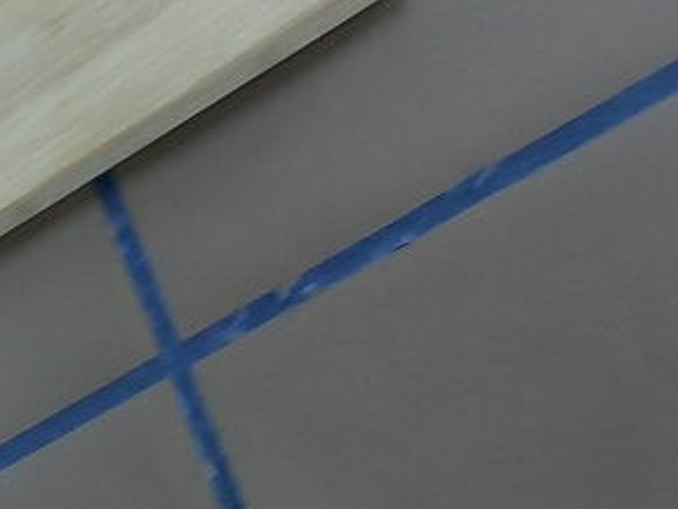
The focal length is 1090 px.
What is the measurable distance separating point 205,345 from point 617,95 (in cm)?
17.3

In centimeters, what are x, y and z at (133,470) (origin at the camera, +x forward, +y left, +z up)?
(41.4, 8.0, -8.3)

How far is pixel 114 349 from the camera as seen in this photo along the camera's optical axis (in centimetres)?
42.6

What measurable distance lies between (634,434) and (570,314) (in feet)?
0.145

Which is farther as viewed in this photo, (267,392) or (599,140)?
(267,392)

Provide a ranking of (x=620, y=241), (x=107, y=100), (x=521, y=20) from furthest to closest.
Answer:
(x=107, y=100)
(x=521, y=20)
(x=620, y=241)

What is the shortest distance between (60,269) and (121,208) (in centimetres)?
3.7

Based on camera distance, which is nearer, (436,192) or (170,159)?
(436,192)

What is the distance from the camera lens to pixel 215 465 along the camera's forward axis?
0.402 metres

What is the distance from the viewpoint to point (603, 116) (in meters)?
0.373

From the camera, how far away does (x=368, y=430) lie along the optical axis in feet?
1.255

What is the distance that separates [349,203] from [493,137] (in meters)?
0.057

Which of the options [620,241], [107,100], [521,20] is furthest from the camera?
[107,100]

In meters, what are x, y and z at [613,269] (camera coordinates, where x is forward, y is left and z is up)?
(0.363, -0.090, -0.005)

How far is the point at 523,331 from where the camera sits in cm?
36.9

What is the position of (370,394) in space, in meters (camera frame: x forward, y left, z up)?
(0.385, -0.011, -0.050)

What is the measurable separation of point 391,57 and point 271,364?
12.0cm

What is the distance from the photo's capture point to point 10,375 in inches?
17.39

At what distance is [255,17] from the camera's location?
0.410 metres

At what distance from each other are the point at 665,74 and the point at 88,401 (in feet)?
0.803

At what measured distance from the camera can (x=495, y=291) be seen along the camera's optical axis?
0.375 m

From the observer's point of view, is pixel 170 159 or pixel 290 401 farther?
pixel 170 159

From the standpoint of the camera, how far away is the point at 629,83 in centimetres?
37.2
